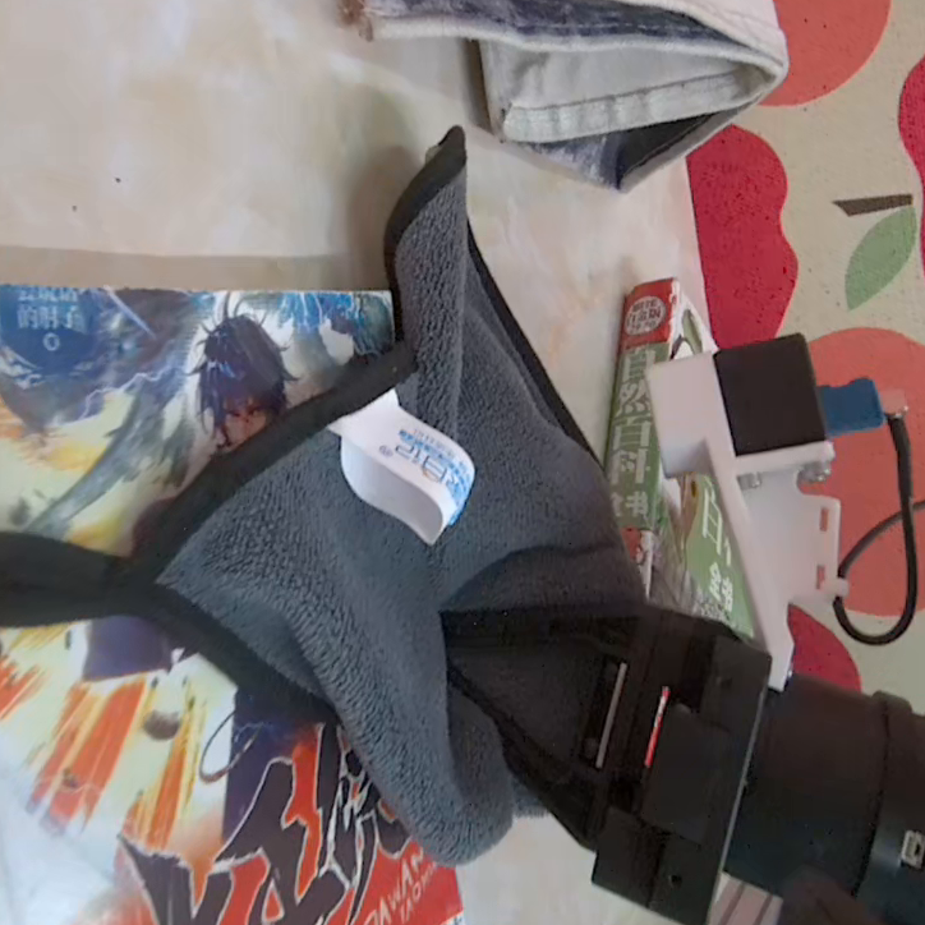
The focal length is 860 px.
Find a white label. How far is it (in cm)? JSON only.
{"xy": [408, 472], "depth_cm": 24.3}
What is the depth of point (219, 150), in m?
0.250
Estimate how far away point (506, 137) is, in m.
0.362
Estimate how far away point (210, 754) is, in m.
0.212
